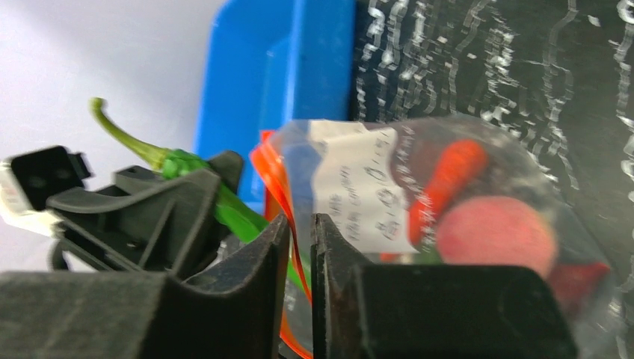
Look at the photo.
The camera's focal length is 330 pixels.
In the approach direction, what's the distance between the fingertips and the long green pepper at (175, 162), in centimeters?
Roughly 5.0 cm.
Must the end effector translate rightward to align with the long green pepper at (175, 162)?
No
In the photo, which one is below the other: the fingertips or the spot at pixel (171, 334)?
The spot at pixel (171, 334).
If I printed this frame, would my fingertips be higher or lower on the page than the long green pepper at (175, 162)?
Lower.
